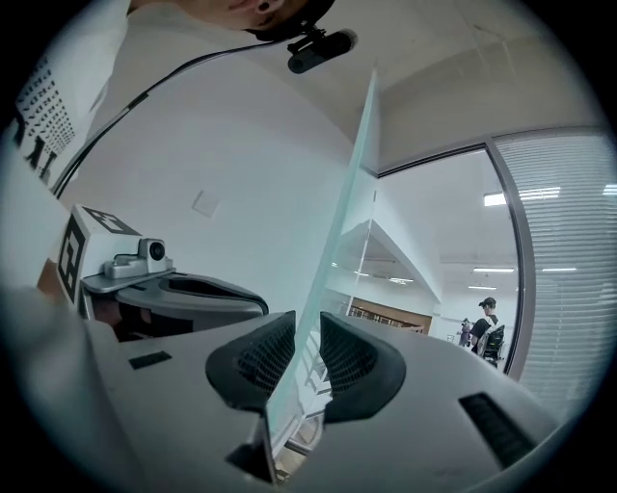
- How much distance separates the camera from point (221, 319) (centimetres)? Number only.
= 8.7
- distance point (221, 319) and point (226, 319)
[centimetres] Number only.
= 0.3
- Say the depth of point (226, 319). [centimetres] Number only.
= 8.8
